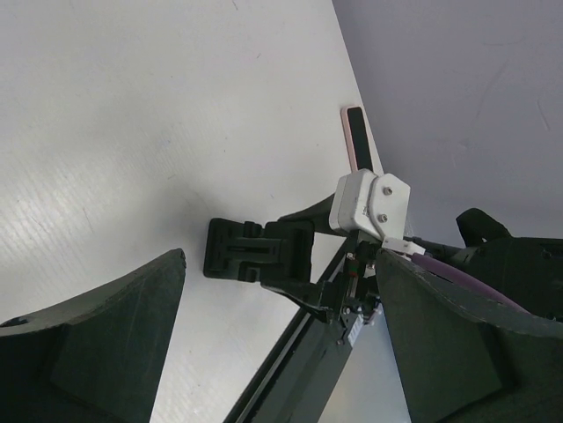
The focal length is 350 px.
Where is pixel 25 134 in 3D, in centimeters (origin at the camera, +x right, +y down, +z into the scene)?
(-20.0, -6.4, 26.4)

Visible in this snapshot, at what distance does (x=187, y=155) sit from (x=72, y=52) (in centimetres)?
13.7

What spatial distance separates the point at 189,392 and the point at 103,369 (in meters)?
0.324

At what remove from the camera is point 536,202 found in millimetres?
721

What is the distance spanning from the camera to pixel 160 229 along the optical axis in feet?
1.148

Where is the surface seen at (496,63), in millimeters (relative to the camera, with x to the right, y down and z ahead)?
(392, -283, 628)

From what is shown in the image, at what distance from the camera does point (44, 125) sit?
10.80 inches

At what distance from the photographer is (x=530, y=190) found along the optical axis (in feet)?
2.342

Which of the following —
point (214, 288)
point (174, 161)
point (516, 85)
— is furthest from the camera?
point (516, 85)

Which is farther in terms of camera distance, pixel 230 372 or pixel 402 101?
pixel 402 101

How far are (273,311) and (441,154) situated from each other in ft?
1.776

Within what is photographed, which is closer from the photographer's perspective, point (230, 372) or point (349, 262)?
point (349, 262)

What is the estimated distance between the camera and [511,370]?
0.060m

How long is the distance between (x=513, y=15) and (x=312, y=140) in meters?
0.405

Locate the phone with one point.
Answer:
(355, 139)

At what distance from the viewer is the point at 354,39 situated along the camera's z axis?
0.725m

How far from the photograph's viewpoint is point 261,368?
1.492 feet

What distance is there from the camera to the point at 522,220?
2.480 feet
